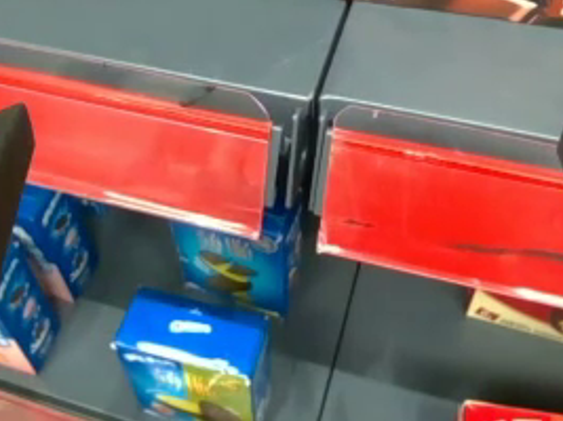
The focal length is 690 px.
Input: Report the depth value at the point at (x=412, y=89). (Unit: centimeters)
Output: 21.3cm
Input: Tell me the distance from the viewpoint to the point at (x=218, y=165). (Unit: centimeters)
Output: 22.8cm
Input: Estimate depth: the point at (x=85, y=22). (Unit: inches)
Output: 9.3in
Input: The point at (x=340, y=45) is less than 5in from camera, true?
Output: No
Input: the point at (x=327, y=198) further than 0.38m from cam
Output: No
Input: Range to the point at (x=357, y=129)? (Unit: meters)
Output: 0.214m
